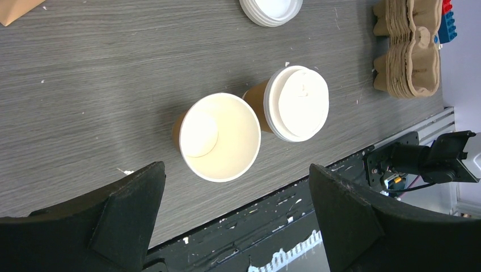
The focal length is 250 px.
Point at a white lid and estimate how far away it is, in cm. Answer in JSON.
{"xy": [269, 12], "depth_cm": 32.5}
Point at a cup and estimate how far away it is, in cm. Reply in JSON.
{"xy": [287, 100], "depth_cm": 26.8}
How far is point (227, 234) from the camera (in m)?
0.355
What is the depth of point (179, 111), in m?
0.312
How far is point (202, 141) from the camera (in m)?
0.321
